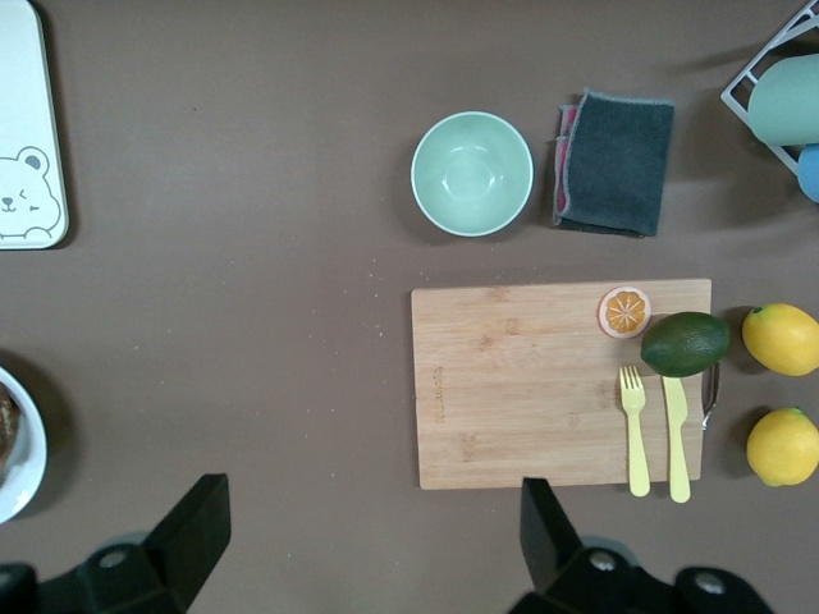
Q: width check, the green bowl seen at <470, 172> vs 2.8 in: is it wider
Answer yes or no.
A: yes
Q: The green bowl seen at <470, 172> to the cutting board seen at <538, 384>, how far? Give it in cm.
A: I'd say 24.7 cm.
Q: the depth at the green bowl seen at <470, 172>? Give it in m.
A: About 0.525 m.
